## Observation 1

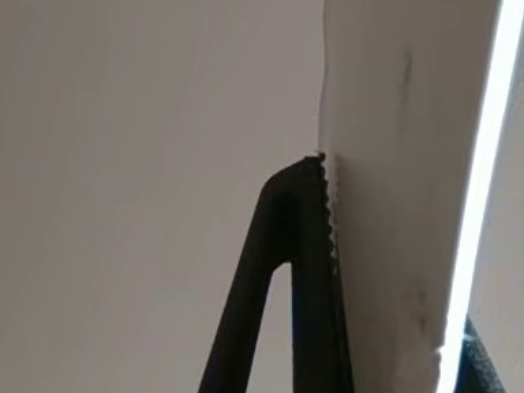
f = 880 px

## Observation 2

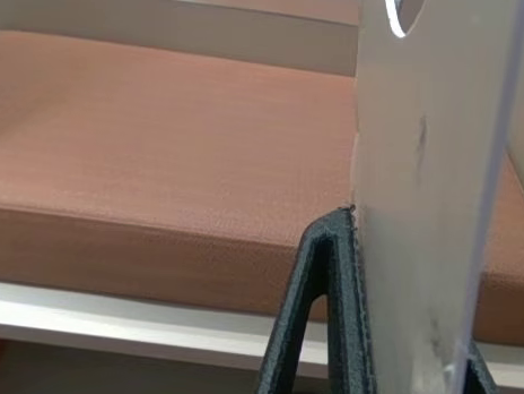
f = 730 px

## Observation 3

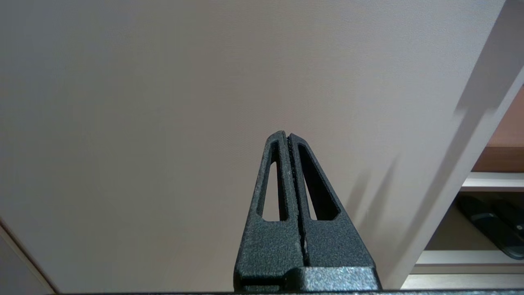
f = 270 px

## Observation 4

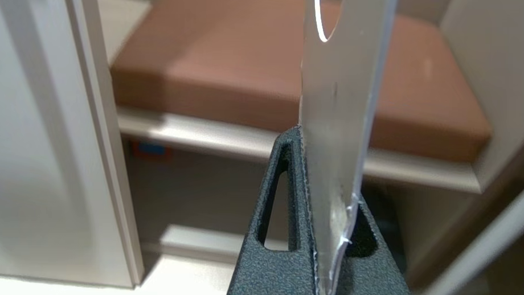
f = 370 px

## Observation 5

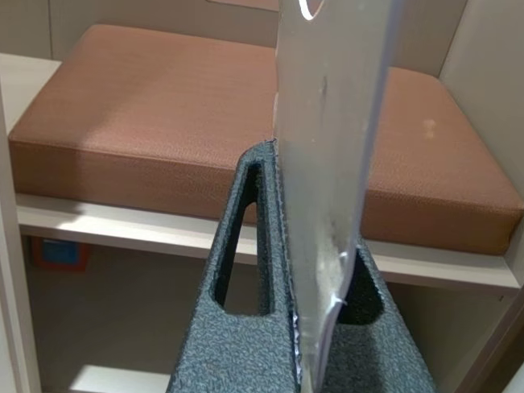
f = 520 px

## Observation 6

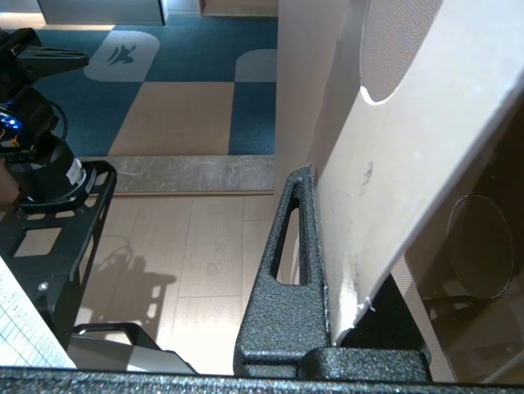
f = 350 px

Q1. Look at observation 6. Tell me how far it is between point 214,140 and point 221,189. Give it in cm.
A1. Around 37.4cm, point to point.

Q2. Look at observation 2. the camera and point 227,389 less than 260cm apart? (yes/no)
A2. Yes.

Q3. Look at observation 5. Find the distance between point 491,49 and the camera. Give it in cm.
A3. Roughly 87.3cm from the viewpoint.

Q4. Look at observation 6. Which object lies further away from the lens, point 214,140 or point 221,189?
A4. Point 214,140 is further away.

